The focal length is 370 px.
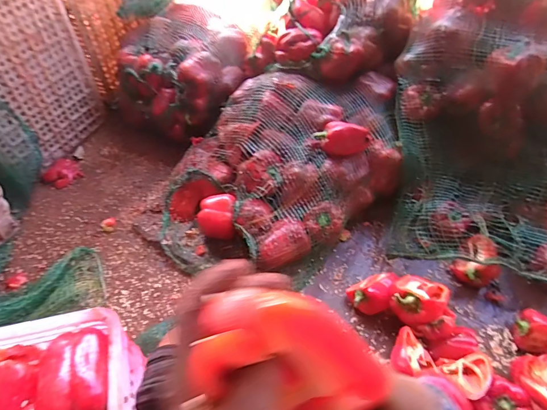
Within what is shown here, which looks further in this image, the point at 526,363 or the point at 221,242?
the point at 221,242

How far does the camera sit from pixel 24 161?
958 mm

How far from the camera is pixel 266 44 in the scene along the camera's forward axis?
975mm

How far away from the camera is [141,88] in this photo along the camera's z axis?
3.288 feet

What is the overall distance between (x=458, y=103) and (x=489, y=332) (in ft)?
1.634

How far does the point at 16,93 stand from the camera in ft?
2.918

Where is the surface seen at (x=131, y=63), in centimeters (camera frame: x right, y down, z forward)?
(-40.2, -40.2, 102.4)

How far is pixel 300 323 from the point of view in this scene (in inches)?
7.41

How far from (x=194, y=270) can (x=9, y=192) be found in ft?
1.796

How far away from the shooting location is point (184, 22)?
103.9 cm

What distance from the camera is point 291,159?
32.73 inches

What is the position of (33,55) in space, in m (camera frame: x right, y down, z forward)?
(-0.598, -0.373, 0.890)

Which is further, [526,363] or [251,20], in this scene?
[251,20]

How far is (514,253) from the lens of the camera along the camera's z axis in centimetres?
78.2

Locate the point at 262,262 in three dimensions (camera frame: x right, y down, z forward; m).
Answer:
(-0.024, 0.124, 0.788)

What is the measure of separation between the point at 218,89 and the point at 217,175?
23.8 centimetres

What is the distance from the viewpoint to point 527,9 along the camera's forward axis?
2.461 feet

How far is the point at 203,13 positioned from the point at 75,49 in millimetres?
377

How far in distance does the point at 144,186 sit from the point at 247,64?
17.61 inches

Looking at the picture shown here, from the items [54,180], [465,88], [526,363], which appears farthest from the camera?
[54,180]

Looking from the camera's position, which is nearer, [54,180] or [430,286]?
[430,286]

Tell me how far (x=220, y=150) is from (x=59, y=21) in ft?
1.756

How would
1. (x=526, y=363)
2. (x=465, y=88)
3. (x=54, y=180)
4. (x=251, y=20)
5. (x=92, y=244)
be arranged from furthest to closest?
(x=251, y=20) → (x=54, y=180) → (x=92, y=244) → (x=465, y=88) → (x=526, y=363)
